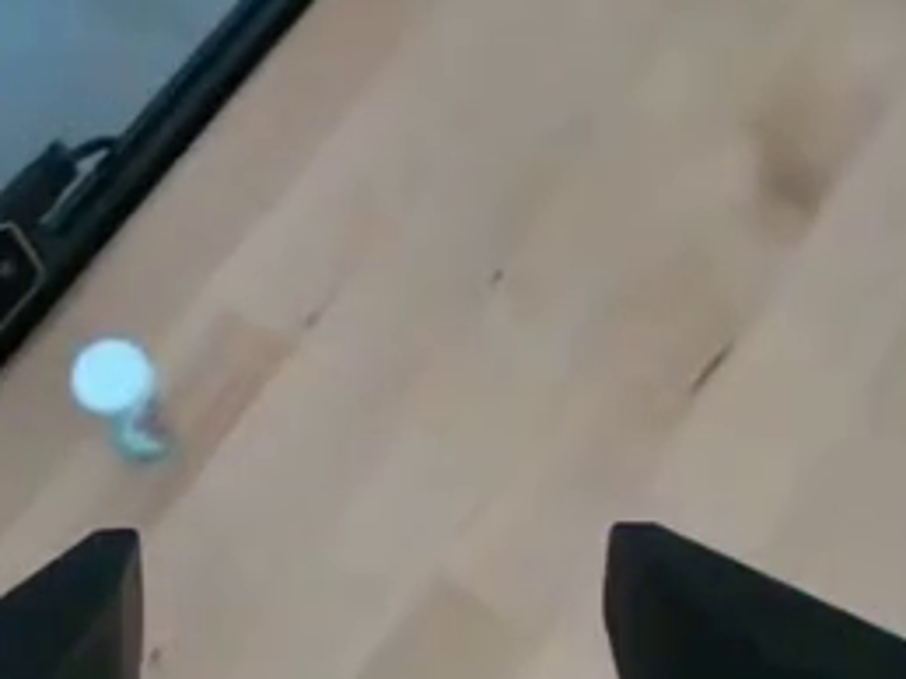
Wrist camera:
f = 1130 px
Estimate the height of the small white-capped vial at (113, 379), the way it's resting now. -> 6 cm.
